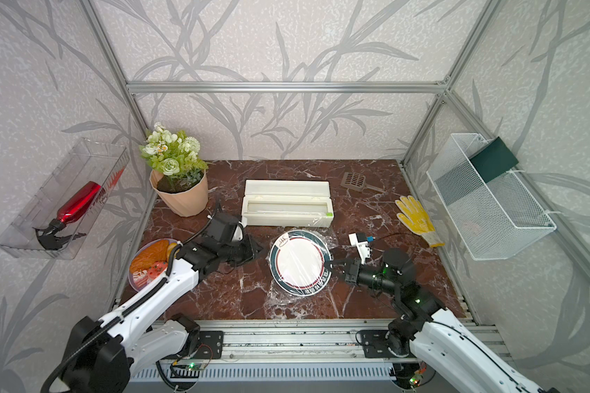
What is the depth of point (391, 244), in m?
0.963
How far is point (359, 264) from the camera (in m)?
0.666
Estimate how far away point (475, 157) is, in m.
0.766
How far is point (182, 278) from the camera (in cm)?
52.0
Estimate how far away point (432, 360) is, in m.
0.585
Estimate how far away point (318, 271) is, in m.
0.734
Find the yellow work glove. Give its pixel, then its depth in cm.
(416, 219), 102.4 cm
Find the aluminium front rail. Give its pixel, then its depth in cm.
(272, 340), 76.3 cm
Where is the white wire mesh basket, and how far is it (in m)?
(503, 221), 0.615 m
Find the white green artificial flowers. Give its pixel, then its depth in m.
(172, 156), 0.856 m
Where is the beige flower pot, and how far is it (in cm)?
(192, 201), 93.2 cm
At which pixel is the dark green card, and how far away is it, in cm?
(494, 159), 74.2 cm
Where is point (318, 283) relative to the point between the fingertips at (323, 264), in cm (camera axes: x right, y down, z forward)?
-2.1, 4.5, -2.6
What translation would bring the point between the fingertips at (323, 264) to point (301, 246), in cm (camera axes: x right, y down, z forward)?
-6.2, -4.6, 1.7
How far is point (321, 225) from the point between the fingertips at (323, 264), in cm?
13.1
